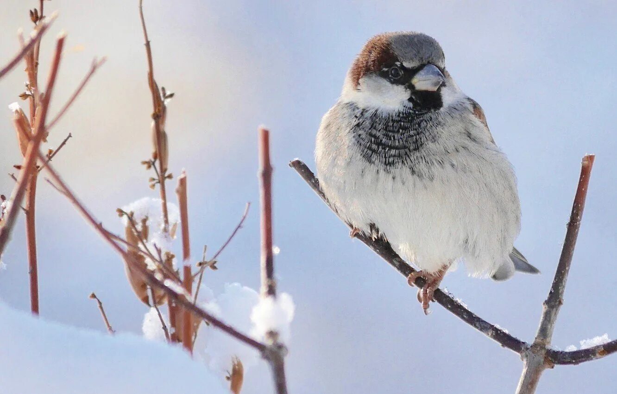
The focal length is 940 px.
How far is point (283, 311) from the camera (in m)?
0.375
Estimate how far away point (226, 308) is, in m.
0.440
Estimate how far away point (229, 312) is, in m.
0.438
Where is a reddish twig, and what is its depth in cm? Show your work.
Location: (146, 272)
Edge pixels: (38, 154), (262, 352)
Apparent span = √((262 - 38)² + (352 - 154)²) = 299 px
True span ≈ 11.5 cm
Depth = focal length · true span / apparent span = 940 · 11.5 / 299 = 36.2 cm
